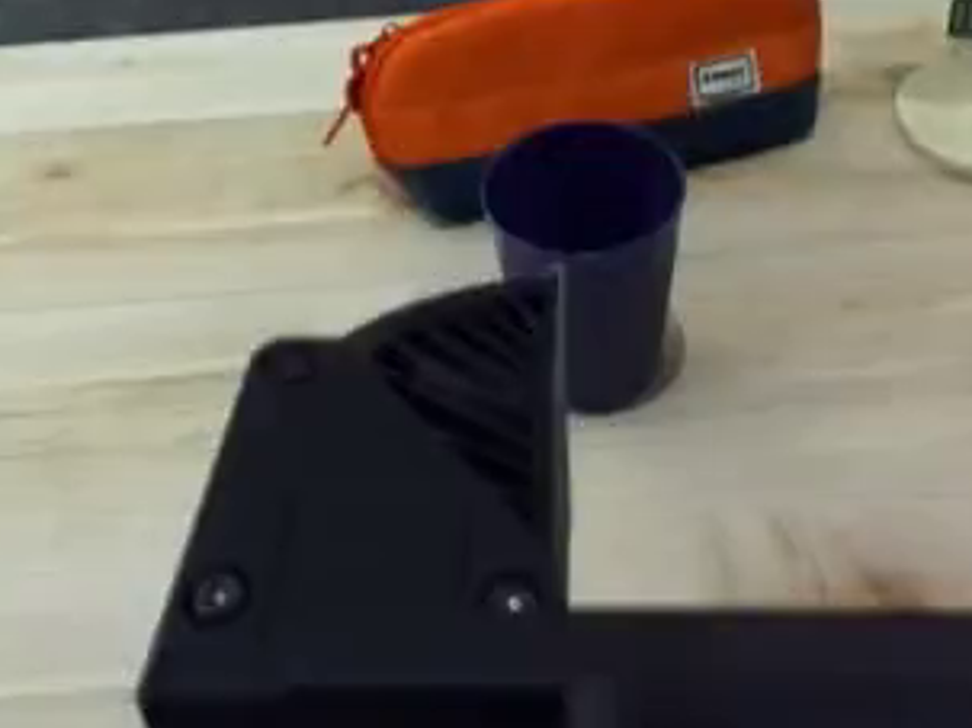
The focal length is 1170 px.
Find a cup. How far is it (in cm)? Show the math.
Pixel: (588, 181)
Edge pixels: (585, 123), (585, 412)
Span in the image = 412 - 123 = 289 px
Real span ≈ 11.7 cm
Depth = focal length × real span / span in the image = 1170 × 11.7 / 289 = 47.4 cm
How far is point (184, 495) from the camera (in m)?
0.468
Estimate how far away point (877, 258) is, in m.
0.541
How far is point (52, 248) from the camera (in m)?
0.582
